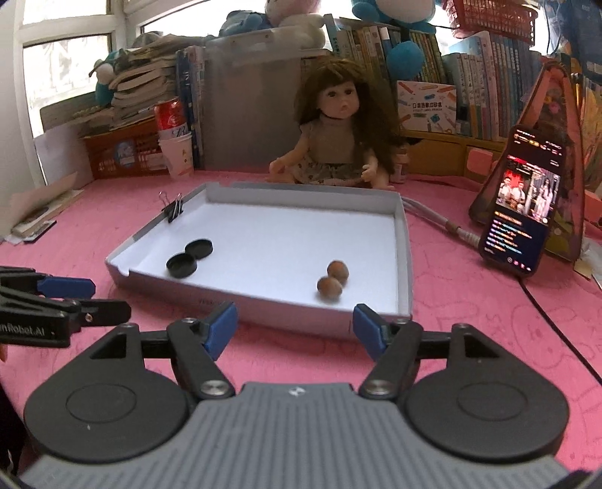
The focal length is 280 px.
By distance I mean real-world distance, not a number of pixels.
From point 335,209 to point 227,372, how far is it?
274 millimetres

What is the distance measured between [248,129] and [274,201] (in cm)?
24.1

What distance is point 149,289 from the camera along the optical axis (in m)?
0.248

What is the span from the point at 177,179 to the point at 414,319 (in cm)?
55.6

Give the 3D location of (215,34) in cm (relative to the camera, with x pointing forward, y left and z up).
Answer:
(52.7, 20.0, 49.8)

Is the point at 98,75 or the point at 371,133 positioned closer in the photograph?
the point at 371,133

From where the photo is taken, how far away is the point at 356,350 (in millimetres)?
201

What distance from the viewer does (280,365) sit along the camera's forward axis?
0.194 m

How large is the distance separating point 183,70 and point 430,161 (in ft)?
1.870

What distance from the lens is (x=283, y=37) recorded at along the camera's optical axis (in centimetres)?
46.6

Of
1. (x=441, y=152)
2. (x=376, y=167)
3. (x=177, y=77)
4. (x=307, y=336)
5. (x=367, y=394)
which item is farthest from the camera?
(x=177, y=77)

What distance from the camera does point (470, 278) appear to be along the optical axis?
0.844 feet

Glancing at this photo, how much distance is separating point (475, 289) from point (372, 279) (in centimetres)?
11.1

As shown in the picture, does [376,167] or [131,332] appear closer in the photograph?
[131,332]

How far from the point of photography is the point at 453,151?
1.512ft

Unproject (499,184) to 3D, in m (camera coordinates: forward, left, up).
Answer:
(0.259, -0.235, 0.064)

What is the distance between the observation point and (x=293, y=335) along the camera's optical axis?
21.8cm

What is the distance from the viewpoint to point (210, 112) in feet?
1.860

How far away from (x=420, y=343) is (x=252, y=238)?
0.926 ft

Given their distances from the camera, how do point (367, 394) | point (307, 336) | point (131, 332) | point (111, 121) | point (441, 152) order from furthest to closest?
point (111, 121) → point (441, 152) → point (307, 336) → point (131, 332) → point (367, 394)

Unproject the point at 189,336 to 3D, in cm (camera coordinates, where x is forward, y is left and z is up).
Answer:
(8.1, 3.4, -3.1)

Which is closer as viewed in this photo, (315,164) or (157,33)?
(315,164)

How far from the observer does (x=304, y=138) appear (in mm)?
482
